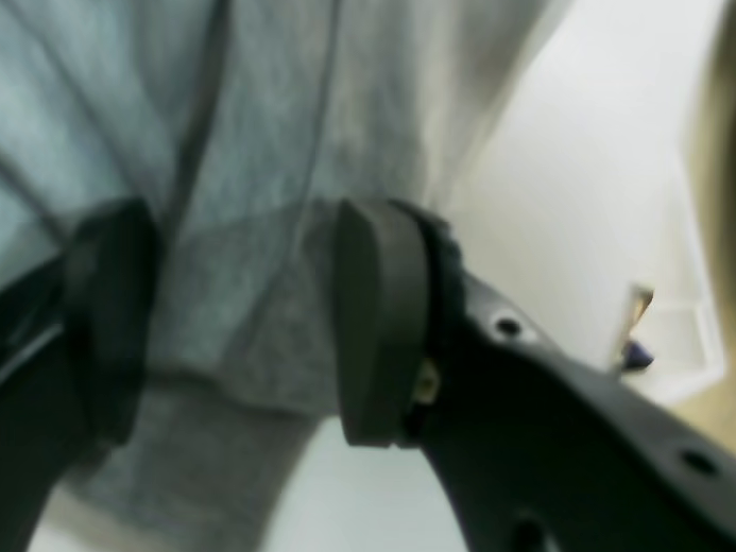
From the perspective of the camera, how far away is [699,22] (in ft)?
0.722

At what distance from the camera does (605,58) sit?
0.645ft

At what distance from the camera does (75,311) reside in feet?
0.246

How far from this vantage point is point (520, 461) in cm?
7.7

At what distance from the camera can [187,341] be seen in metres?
0.103

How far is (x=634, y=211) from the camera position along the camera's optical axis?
20.5 centimetres

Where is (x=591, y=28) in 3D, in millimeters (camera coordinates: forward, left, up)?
(193, -67, 77)

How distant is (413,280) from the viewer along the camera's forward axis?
0.084 meters

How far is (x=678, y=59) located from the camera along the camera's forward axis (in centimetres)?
21.5

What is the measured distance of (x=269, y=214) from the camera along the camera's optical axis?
0.343 feet
